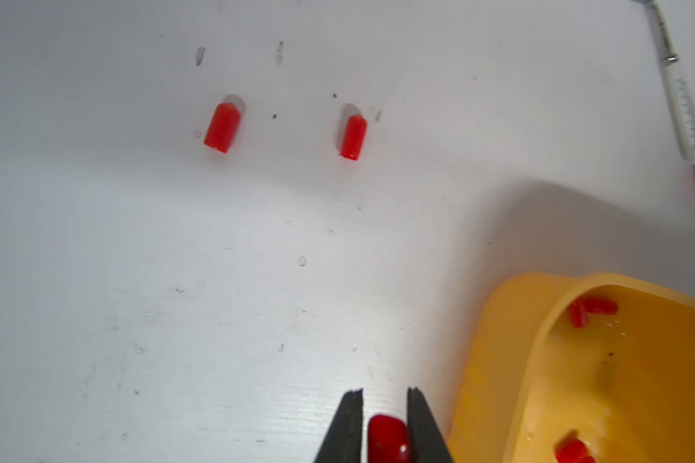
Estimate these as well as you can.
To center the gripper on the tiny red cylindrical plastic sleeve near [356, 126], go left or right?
left

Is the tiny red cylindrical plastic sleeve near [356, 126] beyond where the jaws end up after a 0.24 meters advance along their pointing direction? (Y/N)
N

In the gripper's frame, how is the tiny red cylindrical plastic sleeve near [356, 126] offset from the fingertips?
0.016 meters to the left, 0.054 meters up and 0.123 meters forward

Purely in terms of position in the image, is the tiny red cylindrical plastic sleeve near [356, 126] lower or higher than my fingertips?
higher

